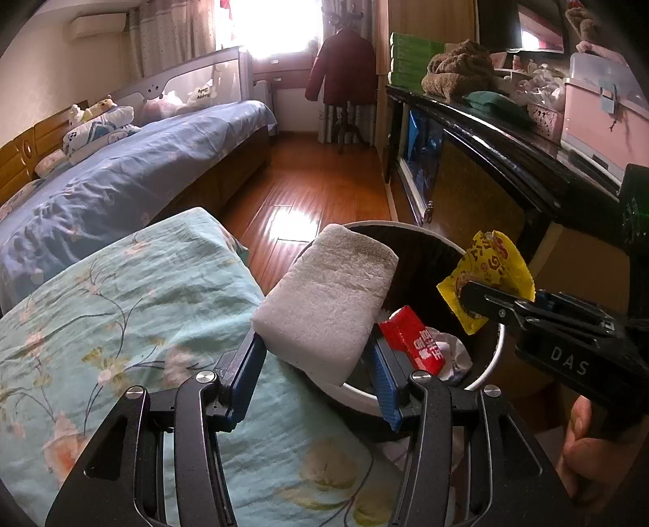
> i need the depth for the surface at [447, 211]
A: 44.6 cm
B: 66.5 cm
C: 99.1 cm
A
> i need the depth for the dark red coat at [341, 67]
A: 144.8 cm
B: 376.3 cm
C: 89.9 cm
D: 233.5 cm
A
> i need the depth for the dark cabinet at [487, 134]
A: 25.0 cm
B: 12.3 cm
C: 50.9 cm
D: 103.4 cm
A
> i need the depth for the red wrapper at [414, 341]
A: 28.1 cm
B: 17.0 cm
B
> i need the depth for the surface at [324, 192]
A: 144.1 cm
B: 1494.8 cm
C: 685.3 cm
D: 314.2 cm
A
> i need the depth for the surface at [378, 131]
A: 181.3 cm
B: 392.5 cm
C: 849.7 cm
A
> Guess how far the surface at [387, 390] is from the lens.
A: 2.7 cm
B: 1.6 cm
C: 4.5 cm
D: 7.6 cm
D
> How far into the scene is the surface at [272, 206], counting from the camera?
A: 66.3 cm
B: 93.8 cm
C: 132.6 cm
C
